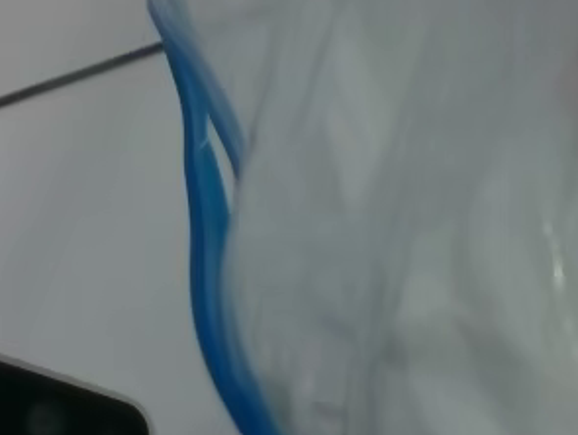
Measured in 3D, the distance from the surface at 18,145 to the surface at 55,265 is 7.0 cm.
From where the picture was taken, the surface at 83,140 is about 62.0 cm away.
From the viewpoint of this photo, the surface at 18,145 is 61.7 cm away.
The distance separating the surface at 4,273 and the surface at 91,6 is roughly 15.6 cm.
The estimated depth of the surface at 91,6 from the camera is 58.5 cm.
